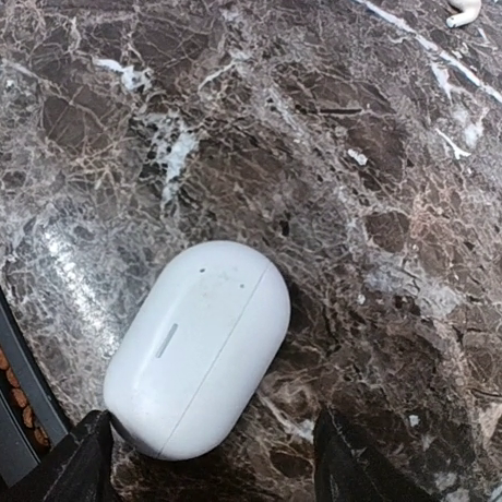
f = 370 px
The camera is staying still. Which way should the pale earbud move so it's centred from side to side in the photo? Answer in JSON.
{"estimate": "left"}

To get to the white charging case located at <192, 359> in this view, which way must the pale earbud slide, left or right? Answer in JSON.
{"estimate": "left"}

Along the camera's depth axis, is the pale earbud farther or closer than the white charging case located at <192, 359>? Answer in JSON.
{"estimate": "farther"}

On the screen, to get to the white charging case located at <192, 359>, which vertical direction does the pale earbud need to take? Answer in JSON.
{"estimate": "down"}

